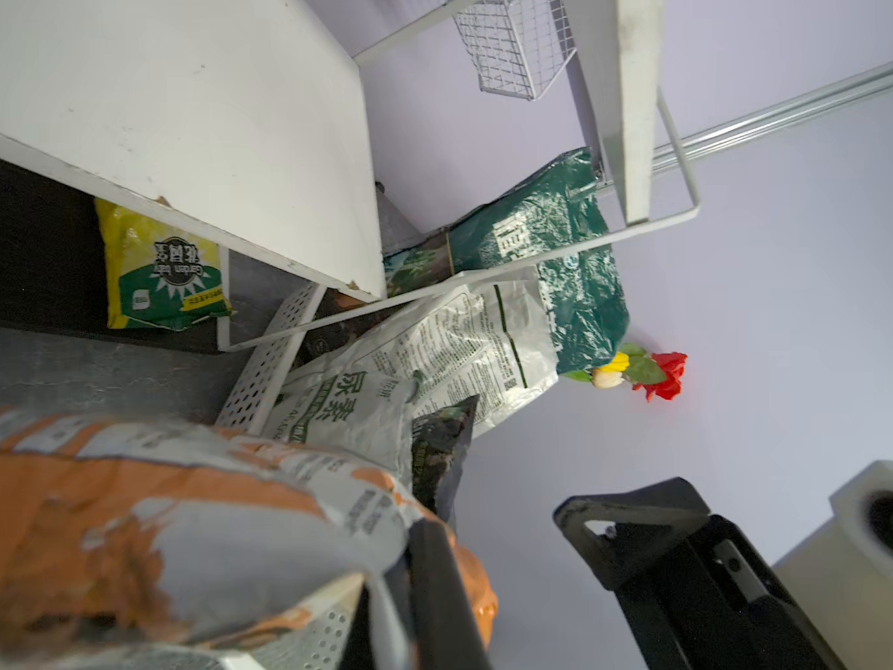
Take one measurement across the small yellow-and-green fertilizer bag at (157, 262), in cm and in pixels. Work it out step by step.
True span ≈ 8.8 cm
Endpoints: (106, 268), (219, 256)
Apparent span = √((219 - 106)² + (268 - 256)²) = 114 px
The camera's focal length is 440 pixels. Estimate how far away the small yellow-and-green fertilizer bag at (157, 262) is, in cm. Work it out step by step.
Distance from the camera = focal length × true span / apparent span = 440 × 8.8 / 114 = 34.0 cm
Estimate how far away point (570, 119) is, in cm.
71.6
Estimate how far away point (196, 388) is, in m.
0.362
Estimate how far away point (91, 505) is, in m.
0.080
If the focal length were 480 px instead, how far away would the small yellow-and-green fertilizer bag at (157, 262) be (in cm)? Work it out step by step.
Distance from the camera = focal length × true span / apparent span = 480 × 8.8 / 114 = 37.1 cm
